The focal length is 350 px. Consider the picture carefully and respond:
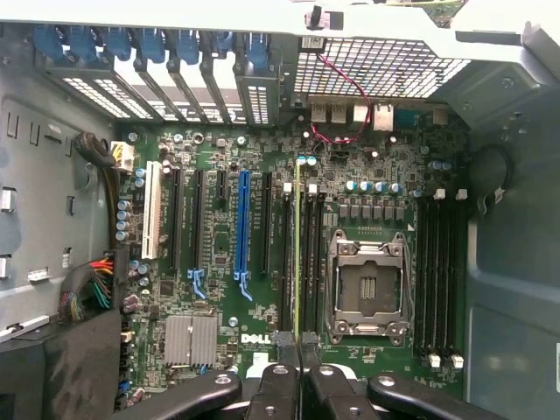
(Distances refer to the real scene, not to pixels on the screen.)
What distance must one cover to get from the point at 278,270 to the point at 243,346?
0.247 feet

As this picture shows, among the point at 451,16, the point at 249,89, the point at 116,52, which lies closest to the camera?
the point at 116,52

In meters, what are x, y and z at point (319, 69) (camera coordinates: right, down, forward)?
(0.029, -0.102, 0.242)

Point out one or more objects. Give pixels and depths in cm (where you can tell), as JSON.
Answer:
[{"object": "socket", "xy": [367, 290], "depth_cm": 31.4}, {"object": "ram", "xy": [297, 246]}]

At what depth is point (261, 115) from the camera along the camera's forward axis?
0.289 m

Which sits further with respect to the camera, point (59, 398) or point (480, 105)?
point (480, 105)

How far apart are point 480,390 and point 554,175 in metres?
0.189

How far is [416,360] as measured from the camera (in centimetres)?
31.5

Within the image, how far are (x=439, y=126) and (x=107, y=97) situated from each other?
27.6 centimetres

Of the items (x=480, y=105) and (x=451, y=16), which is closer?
(x=480, y=105)

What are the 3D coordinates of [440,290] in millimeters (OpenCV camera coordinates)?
(148, 70, 314)

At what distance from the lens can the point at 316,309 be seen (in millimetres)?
311

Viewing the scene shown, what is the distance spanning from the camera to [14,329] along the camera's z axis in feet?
0.656

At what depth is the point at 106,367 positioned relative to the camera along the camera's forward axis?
0.264 meters

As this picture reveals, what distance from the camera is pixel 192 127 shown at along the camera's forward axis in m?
0.321

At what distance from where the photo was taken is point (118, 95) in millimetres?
254

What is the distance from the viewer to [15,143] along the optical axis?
0.200m

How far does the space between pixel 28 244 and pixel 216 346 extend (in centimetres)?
16.9
